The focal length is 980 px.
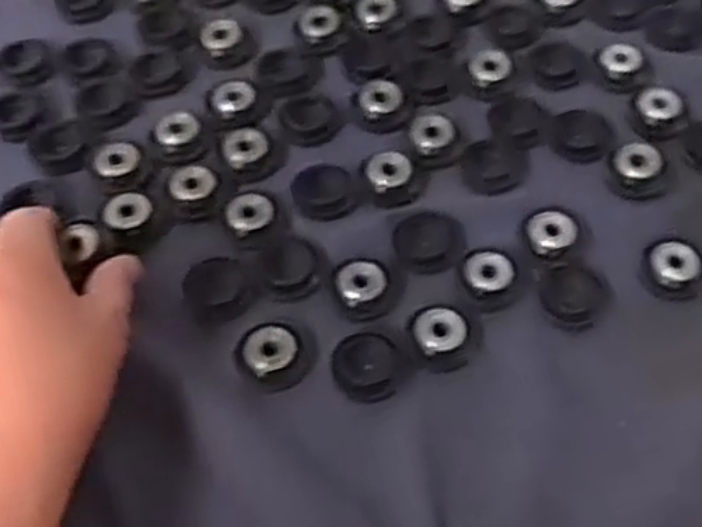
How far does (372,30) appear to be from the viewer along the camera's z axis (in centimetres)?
55.5

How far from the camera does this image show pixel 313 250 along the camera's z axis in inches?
18.71

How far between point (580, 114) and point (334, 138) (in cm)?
13.3

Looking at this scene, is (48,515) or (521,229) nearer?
(48,515)

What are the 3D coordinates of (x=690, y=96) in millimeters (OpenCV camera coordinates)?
(186, -92, 523)

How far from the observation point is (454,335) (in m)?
0.443

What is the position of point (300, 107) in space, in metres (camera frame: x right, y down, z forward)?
(-0.026, -0.084, 0.526)

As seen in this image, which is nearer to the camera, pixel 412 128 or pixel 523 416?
pixel 523 416

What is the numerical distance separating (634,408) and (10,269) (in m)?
0.270

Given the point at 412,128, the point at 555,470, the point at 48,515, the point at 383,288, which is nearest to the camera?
the point at 48,515

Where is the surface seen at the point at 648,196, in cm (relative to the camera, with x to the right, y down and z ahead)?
(15.2, -3.4, 49.3)

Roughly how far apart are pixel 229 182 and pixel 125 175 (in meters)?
0.053

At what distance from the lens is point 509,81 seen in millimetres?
534

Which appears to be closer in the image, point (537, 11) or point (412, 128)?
point (412, 128)

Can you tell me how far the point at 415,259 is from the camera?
1.545ft

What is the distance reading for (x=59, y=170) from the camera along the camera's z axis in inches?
19.84

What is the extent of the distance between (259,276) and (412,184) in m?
0.092

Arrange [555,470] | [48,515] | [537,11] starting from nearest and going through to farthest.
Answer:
[48,515], [555,470], [537,11]

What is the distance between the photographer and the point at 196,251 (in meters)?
0.478

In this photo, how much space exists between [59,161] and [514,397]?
25.8cm

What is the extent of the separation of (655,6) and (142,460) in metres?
0.375

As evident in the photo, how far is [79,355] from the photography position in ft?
1.279

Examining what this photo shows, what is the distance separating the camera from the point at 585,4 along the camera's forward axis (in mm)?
562
